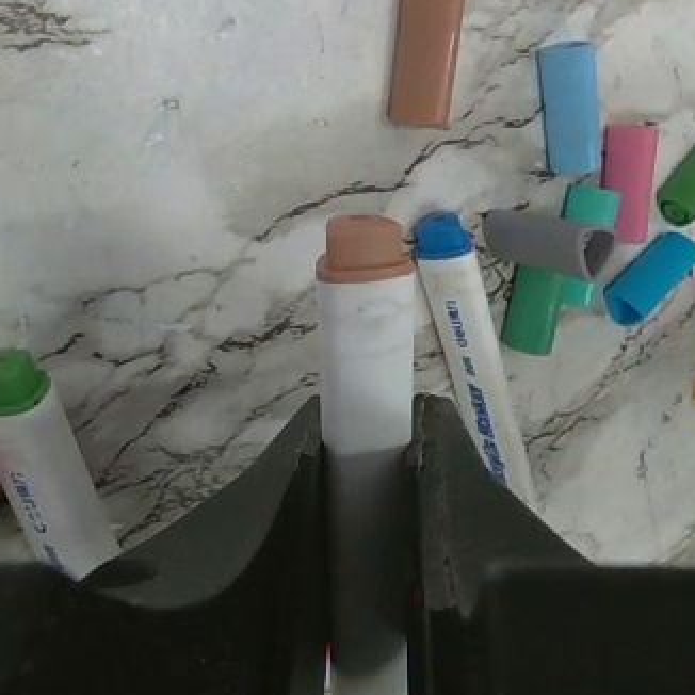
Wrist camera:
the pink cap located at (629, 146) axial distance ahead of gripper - 87 millimeters
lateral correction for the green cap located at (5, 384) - 56 millimeters left
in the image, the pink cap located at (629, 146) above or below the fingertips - above
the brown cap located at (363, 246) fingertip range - 51 millimeters
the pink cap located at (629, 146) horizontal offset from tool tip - 62 millimeters right
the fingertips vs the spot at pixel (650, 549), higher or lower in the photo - higher
